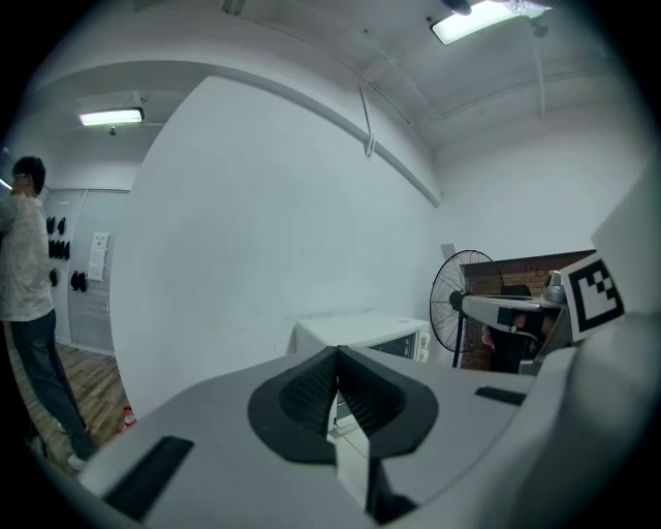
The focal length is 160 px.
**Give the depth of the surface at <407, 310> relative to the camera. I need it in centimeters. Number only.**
98.3

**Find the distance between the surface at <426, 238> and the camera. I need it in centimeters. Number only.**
126.6

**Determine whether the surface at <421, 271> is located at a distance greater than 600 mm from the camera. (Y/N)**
Y.

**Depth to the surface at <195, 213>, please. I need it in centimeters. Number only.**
37.0

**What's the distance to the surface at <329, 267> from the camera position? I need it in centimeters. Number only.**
64.1

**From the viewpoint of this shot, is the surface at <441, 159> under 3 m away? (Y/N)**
Y.

